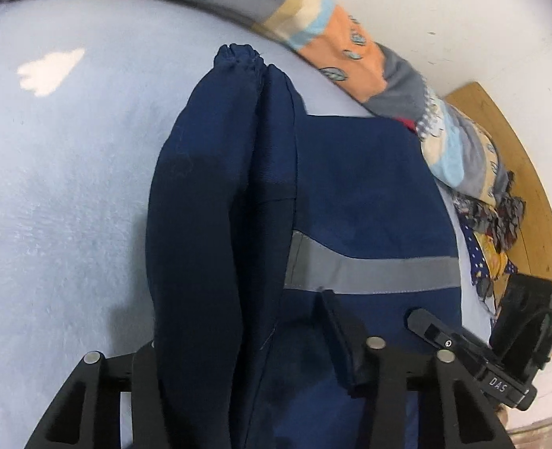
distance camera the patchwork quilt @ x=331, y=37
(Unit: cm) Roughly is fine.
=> Depth: 33 cm.
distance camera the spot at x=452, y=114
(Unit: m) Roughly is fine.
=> 0.63 m, roughly.
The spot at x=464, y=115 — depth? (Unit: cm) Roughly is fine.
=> Roughly 71 cm.
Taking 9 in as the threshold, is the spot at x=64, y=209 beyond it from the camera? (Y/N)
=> N
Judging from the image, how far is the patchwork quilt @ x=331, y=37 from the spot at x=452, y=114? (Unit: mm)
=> It's about 607 mm.
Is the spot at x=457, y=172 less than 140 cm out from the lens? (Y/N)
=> Y
